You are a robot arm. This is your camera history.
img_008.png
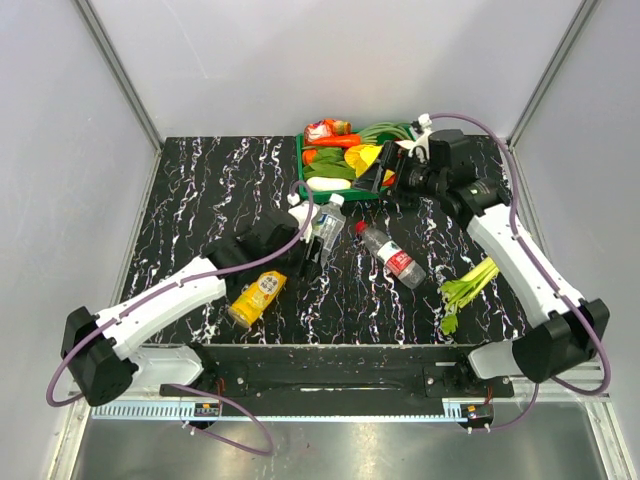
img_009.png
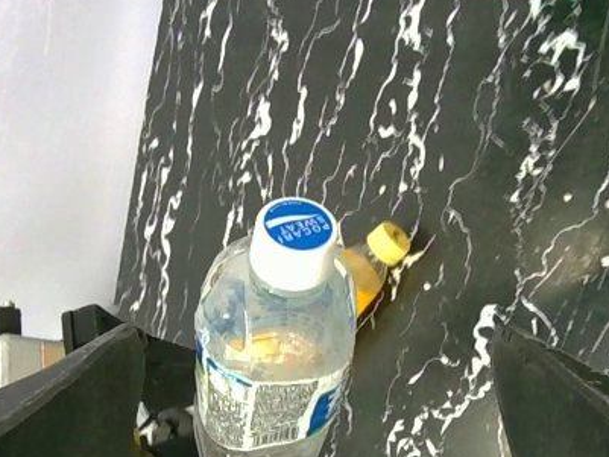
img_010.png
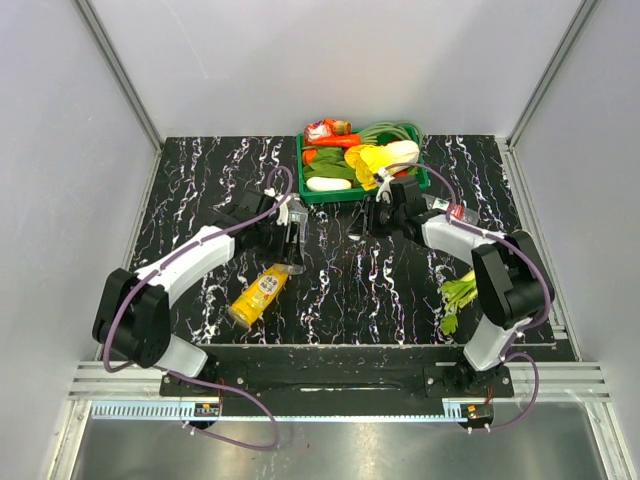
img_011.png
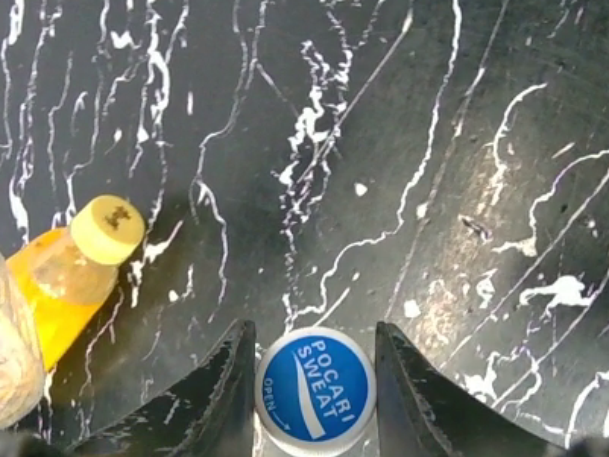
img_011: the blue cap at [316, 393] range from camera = 11.8 centimetres
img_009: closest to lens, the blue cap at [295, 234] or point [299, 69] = the blue cap at [295, 234]
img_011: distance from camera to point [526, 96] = 18.5 centimetres
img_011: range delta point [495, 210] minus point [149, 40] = -10.3 centimetres
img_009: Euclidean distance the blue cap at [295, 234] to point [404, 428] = 32.0 centimetres
